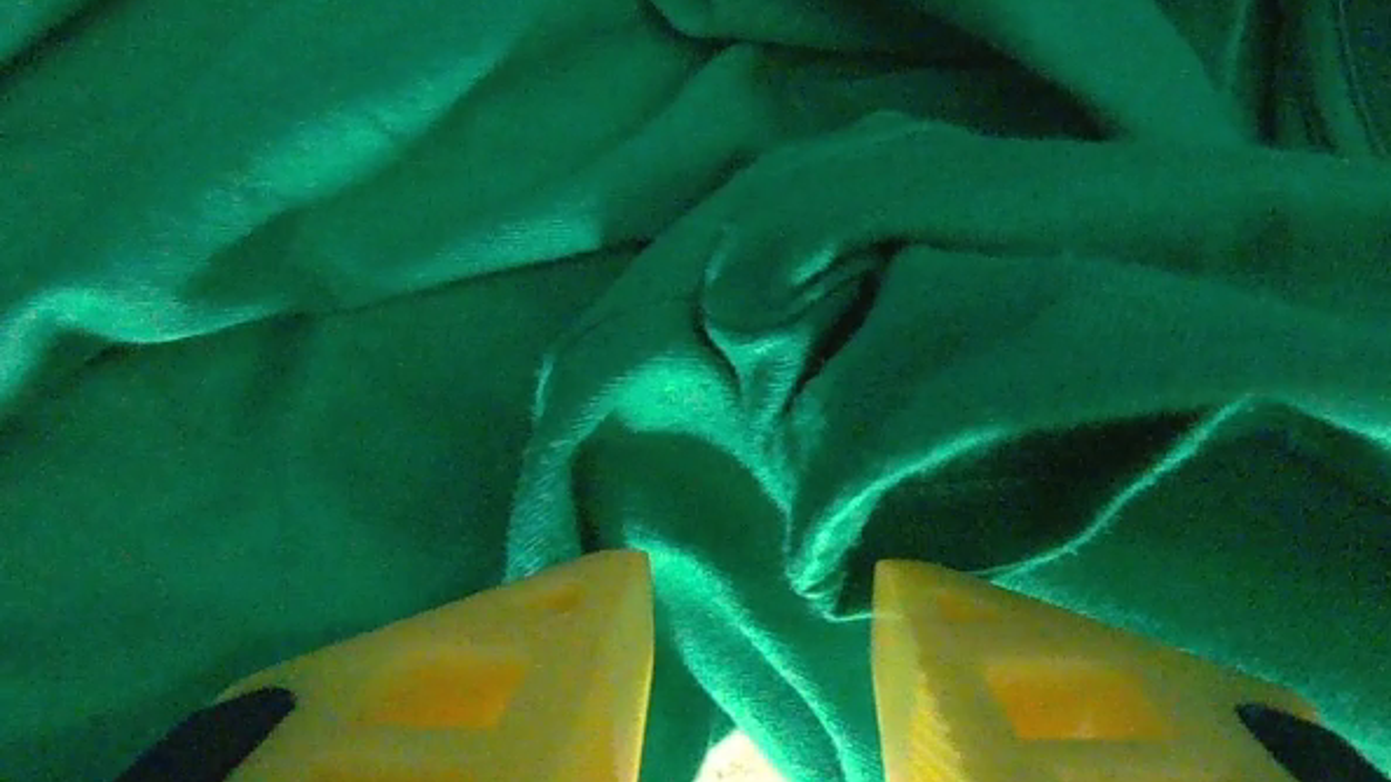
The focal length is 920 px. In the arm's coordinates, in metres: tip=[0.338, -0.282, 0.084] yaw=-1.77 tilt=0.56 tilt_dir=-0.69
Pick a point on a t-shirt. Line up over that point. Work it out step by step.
T-shirt: at (471, 62)
Going straight down, the gripper lands at: (725, 561)
Gap right in the image ≈ -0.030 m
Gap up in the image ≈ 0.066 m
Image right, in the arm's axes = (cos(yaw), sin(yaw)) = (cos(-1.77), sin(-1.77)) = (-0.198, -0.980)
Image up, in the arm's axes = (-sin(yaw), cos(yaw)) = (0.980, -0.198)
Move = gap right × image right + gap up × image up = -0.030 × (-0.198, -0.980) + 0.066 × (0.980, -0.198) = (0.071, 0.016) m
Goal = tip + move = (0.338, -0.282) + (0.071, 0.016) = (0.409, -0.266) m
Length of the move = √(0.071² + 0.016²) = 0.073 m
Lined up already (within 0.02 m)? 0.073 ≥ 0.02, so no
